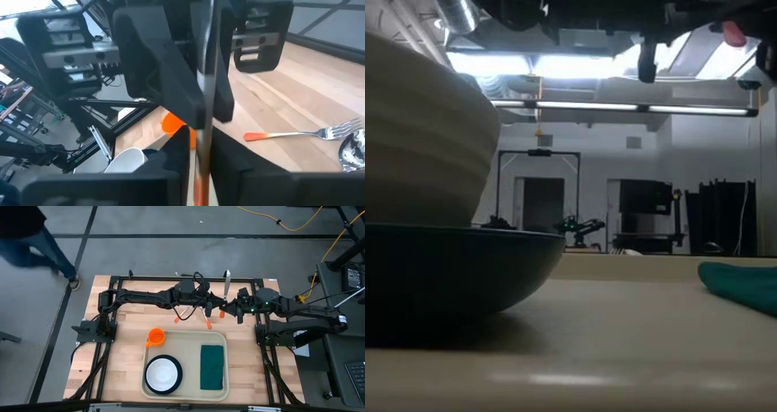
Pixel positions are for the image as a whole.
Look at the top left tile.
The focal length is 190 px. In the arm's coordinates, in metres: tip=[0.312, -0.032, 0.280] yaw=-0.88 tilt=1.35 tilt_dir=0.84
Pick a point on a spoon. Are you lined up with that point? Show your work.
Spoon: at (353, 149)
Spot straight below the gripper: (200, 134)
Gap right in the image ≈ 0.128 m
Gap up in the image ≈ 0.111 m, after correcting for the viewing angle (in raw pixels, the point is below the landing spot)
Image right, in the arm's axes = (cos(yaw), sin(yaw)) = (cos(-0.88), sin(-0.88)) = (0.637, -0.771)
Image up, in the arm's axes = (-sin(yaw), cos(yaw)) = (0.771, 0.637)
Move = gap right × image right + gap up × image up = 0.128 × (0.637, -0.771) + 0.111 × (0.771, 0.637) = (0.167, -0.028) m
New position = tip + move = (0.312, -0.032) + (0.167, -0.028) = (0.479, -0.060) m
Distance to move = √(0.167² + (-0.028)²) = 0.169 m
Lined up (within 0.02 m)? 0.169 ≥ 0.02, so no
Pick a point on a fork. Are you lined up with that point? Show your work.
Fork: at (296, 134)
Spot straight below the gripper: (200, 134)
Gap right in the image ≈ 0.075 m
Gap up in the image ≈ 0.183 m
Image right, in the arm's axes = (cos(yaw), sin(yaw)) = (cos(-0.88), sin(-0.88)) = (0.637, -0.771)
Image up, in the arm's axes = (-sin(yaw), cos(yaw)) = (0.771, 0.637)
Move = gap right × image right + gap up × image up = 0.075 × (0.637, -0.771) + 0.183 × (0.771, 0.637) = (0.189, 0.059) m
New position = tip + move = (0.312, -0.032) + (0.189, 0.059) = (0.501, 0.027) m
Distance to move = √(0.189² + 0.059²) = 0.198 m
Lined up (within 0.02 m)? 0.198 ≥ 0.02, so no
